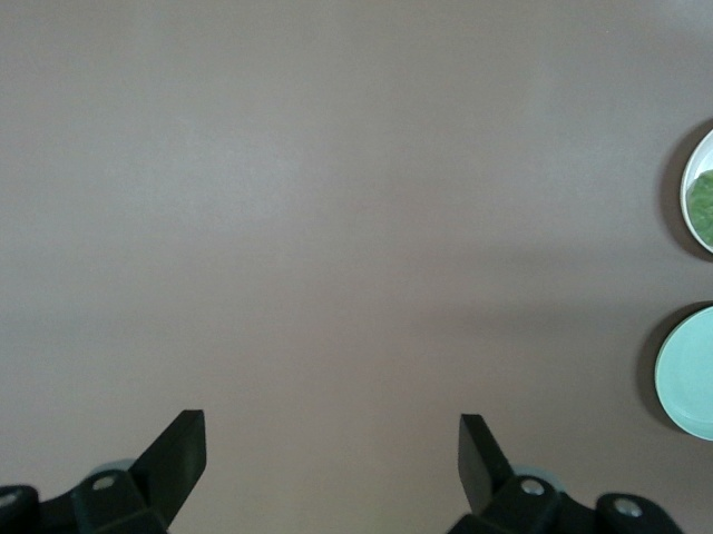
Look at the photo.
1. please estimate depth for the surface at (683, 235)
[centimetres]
57.6
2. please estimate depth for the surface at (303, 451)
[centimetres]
63.0
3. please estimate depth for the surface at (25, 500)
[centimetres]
9.7
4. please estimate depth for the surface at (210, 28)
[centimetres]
55.8
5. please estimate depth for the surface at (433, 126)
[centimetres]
56.7
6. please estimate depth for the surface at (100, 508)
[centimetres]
9.4
